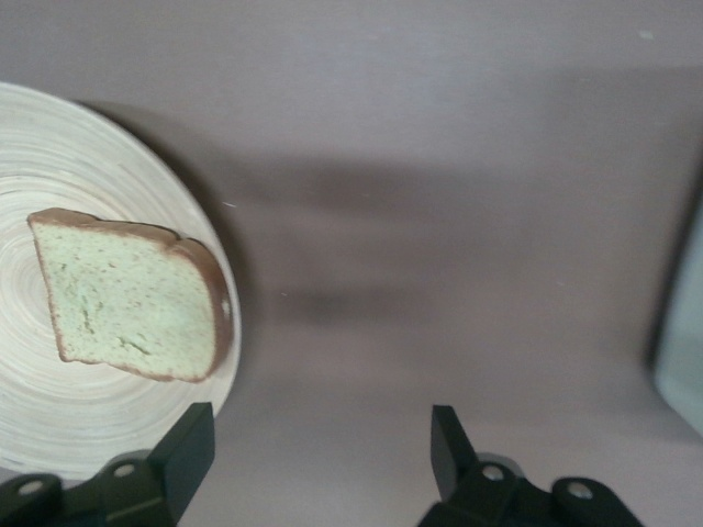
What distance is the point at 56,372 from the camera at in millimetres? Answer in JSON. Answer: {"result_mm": 346}
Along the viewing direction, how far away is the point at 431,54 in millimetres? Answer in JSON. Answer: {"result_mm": 270}
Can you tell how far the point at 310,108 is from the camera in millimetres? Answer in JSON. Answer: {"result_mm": 283}
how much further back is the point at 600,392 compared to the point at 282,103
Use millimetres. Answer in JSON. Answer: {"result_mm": 59}
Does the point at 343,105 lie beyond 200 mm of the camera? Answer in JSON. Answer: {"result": true}
